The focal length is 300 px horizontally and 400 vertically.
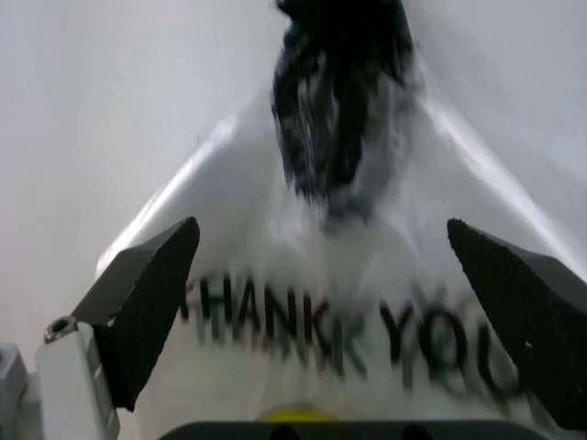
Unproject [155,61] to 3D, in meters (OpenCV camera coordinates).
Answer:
(-0.121, -0.108, 0.263)

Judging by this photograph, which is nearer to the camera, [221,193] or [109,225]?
[221,193]

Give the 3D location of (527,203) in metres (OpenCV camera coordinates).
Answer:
(0.119, -0.007, 0.148)

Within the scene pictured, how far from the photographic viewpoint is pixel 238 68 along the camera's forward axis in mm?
236

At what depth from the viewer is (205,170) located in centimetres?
20.3

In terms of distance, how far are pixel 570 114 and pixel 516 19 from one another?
0.167 feet

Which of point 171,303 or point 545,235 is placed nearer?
point 171,303

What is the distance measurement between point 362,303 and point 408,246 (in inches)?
1.51

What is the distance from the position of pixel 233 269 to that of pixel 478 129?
179 mm

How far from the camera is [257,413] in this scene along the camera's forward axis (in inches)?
8.99

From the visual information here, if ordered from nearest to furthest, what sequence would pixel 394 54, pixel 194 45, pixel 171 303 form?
pixel 171 303, pixel 394 54, pixel 194 45

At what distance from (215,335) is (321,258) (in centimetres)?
10.3

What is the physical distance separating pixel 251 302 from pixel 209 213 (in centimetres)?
5.8

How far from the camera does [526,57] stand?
0.565ft

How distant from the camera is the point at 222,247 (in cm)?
22.0

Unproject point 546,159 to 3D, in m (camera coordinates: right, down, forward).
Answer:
(0.151, -0.029, 0.174)

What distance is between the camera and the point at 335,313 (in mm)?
193

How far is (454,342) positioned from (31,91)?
44.0 cm

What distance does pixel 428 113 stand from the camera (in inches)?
6.67

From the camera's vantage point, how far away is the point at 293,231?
20.0 centimetres

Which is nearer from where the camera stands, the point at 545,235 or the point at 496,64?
the point at 545,235

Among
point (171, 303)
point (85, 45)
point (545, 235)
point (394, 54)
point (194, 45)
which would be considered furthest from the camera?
point (85, 45)

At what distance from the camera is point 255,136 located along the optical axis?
20.2 centimetres
